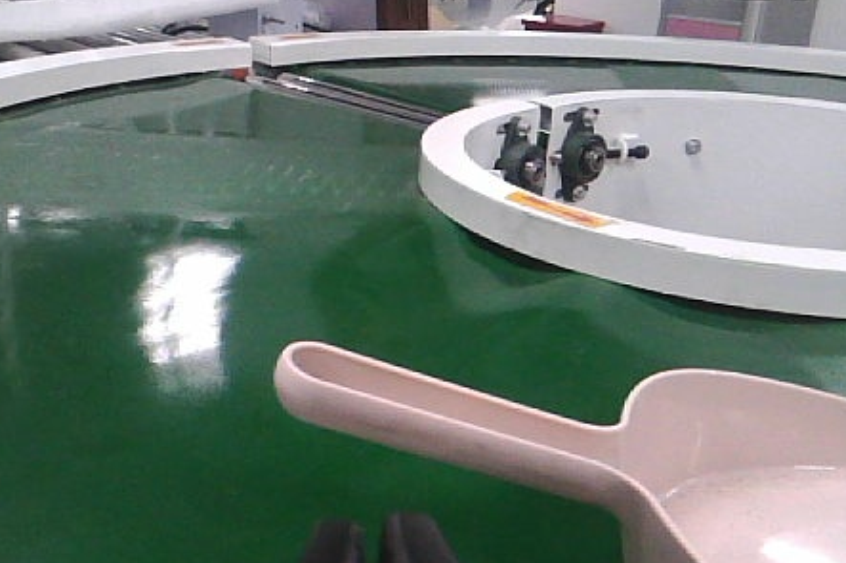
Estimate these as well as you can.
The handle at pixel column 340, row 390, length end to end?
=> 11.5 centimeters
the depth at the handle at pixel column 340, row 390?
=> 30.0 centimeters
